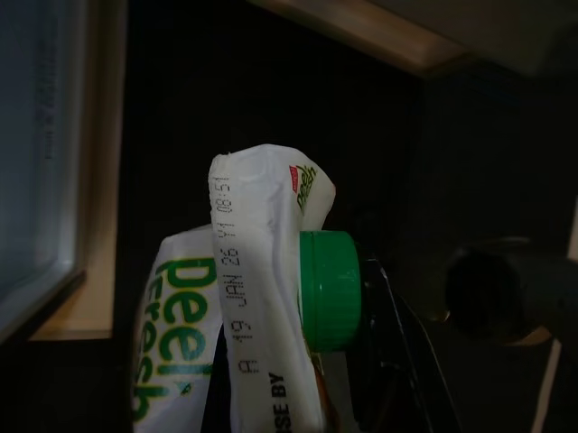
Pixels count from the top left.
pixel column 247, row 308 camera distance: 6.8 cm
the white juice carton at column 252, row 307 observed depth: 6.8 cm
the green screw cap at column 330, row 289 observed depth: 7.3 cm
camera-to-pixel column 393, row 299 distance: 7.4 cm
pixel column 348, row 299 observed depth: 7.2 cm
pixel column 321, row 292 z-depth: 7.2 cm
